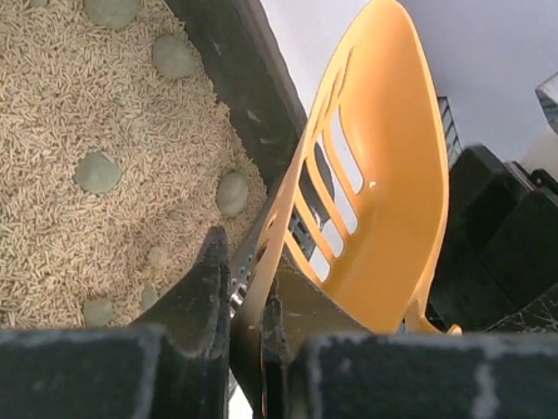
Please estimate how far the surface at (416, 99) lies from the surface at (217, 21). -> 194 millimeters
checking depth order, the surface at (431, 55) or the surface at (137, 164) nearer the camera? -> the surface at (137, 164)
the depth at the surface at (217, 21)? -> 320 millimeters
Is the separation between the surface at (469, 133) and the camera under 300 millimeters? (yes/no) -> no
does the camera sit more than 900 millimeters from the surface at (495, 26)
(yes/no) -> no
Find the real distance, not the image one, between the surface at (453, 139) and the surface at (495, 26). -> 192 millimeters
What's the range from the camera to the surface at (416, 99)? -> 172 millimeters
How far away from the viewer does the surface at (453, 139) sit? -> 768 millimeters
